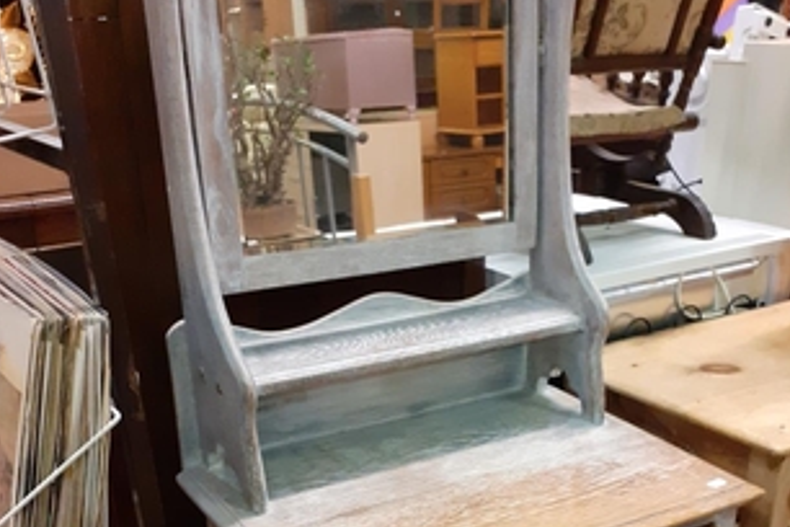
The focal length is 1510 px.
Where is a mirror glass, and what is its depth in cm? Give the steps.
Pixel: (365, 96)
Edge pixels: (223, 45), (507, 151)
Size in pixels = √((507 − 223)² + (151 − 45)²) = 303 px
Physical size ≈ 41.6 cm
Distance from the camera = focal length × physical size / size in pixels = 1510 × 41.6 / 303 = 207.3 cm
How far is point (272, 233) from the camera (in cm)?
205.4
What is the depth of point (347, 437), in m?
2.248
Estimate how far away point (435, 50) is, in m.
2.109
